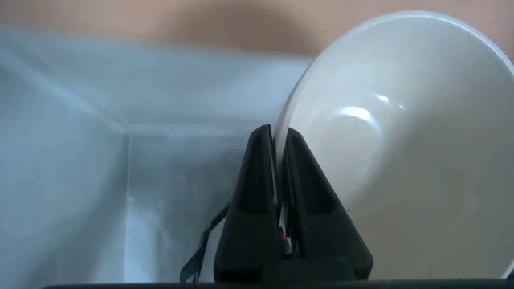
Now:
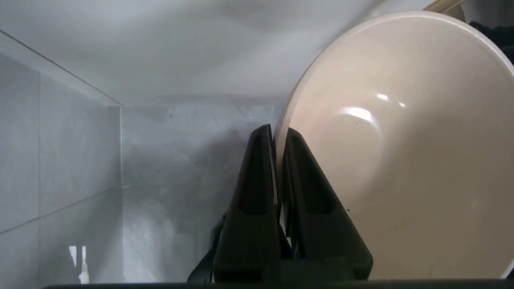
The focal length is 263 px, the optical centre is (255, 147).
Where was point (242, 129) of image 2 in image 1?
[231, 153]
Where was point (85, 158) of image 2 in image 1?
[106, 174]
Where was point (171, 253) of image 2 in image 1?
[166, 258]
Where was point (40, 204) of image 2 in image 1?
[81, 207]
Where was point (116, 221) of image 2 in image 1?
[121, 229]
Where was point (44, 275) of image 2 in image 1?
[78, 261]
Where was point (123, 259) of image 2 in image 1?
[124, 263]
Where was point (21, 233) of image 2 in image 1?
[70, 226]
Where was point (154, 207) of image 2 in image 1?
[153, 218]
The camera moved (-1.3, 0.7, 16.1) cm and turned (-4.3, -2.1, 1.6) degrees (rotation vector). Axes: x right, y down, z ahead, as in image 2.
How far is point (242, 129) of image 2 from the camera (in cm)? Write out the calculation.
In image 1: (231, 153)
Lens distortion: small
With the camera's turn undone = (231, 153) rotated by (4.3, 2.1, -1.6) degrees = (241, 134)
Disparity in y = 134 - 129 = 5 px, too small to triangulate
Depth ≈ 82.1 cm
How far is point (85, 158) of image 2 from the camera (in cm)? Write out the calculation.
In image 1: (106, 174)
Lens distortion: small
With the camera's turn undone = (106, 174) rotated by (4.3, 2.1, -1.6) degrees = (120, 158)
Disparity in x = 120 - 85 = 35 px
Pixels from centre = 120 - 255 = -135 px
Depth = (focal length × move right - pixels from centre × move ahead) / disparity = (263 × (-1.3) - (-135) × 16.1) / 35 = (-341.9 - (-2173.5)) / 35 = 1831.6 / 35 = 52.3 cm
